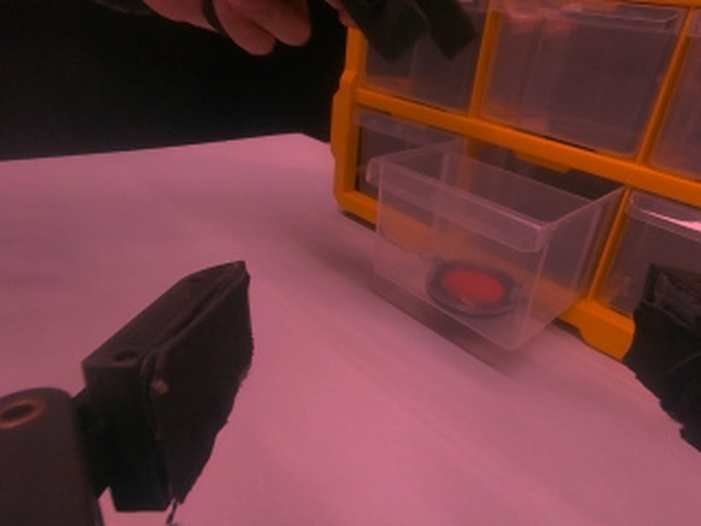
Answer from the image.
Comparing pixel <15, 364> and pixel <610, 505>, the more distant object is pixel <15, 364>.
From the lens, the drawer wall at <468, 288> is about 26.8cm away.
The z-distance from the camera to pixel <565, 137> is 29.5cm.
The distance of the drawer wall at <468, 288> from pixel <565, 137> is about 12.3cm.
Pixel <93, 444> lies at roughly 6.9cm from the camera.
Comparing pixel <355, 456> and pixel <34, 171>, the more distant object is pixel <34, 171>.
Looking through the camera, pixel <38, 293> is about 32.5cm away.
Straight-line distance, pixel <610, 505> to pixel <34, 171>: 57.3cm.
